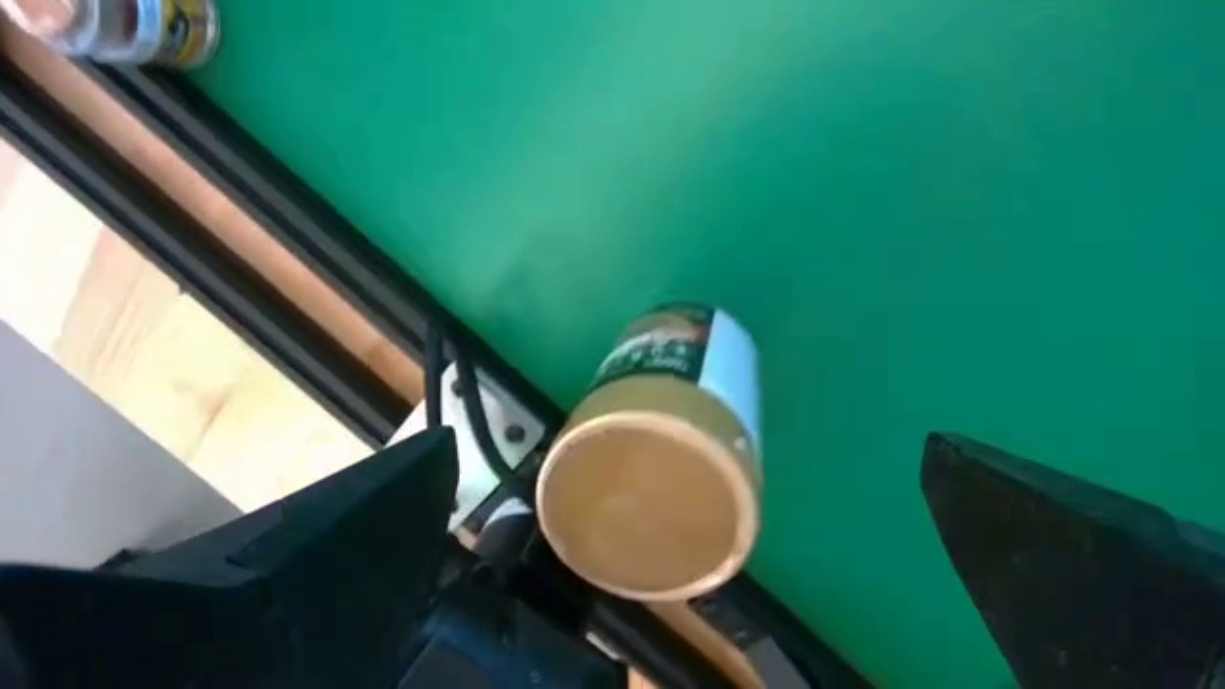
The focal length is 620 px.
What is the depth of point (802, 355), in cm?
25.0
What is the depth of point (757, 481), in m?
0.157
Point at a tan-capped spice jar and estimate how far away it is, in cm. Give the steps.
Location: (647, 487)
Opposite edges: (550, 452), (760, 452)
Apparent size = 760 − 550 = 210 px
Real size ≈ 5.4 cm
Distance = focal length × real size / apparent size = 620 × 5.4 / 210 = 15.9 cm
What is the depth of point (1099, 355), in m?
0.226
